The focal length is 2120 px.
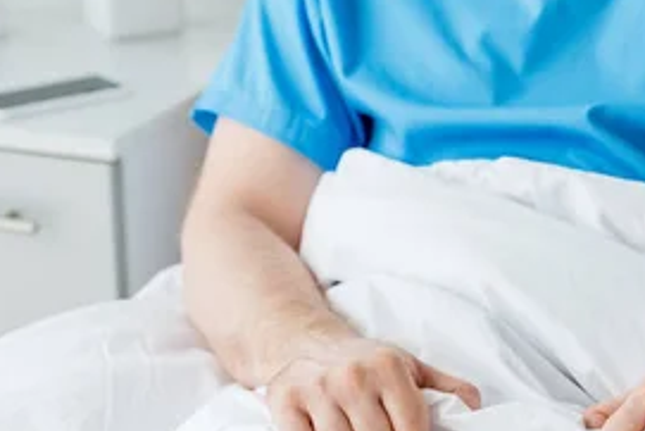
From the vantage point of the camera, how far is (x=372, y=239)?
64.2 inches

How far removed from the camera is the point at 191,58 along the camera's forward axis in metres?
2.22

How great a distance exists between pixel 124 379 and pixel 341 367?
0.71 feet

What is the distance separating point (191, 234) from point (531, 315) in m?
0.37

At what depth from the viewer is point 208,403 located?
150cm

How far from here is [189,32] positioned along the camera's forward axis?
2327 millimetres

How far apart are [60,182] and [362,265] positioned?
451 mm

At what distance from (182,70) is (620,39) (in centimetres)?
60

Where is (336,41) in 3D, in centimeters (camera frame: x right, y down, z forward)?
(1, -15, 179)

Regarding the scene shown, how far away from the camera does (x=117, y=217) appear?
6.56 ft

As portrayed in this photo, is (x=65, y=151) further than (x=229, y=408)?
Yes

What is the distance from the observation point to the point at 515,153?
1739mm

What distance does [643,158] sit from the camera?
1.70 metres

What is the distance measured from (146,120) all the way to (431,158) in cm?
36

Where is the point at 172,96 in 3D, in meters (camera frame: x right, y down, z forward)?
(-0.15, -0.12, 2.09)

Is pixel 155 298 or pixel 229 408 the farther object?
pixel 155 298

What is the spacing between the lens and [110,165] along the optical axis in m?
1.98

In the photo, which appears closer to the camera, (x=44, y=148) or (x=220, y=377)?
(x=220, y=377)

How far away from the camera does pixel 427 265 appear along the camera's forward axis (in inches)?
61.9

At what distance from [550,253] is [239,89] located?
411mm

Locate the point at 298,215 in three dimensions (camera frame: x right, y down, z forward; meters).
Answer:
(-0.02, 0.00, 1.80)
